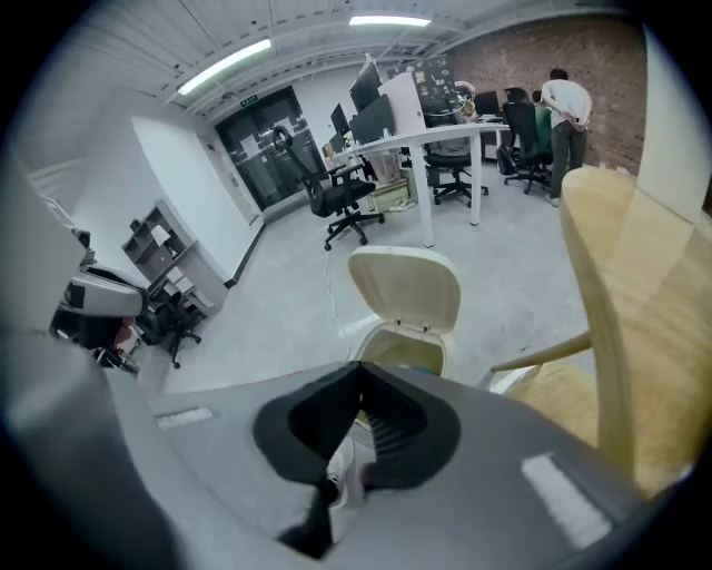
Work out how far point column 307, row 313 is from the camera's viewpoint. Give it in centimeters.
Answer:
106.9 cm
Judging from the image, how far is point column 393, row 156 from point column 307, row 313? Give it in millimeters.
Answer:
1746 mm
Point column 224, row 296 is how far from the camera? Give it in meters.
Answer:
1.600 m
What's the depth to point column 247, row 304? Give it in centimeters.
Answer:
138.7 cm
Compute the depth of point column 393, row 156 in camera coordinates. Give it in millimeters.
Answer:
1538 mm
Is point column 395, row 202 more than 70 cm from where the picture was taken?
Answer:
Yes
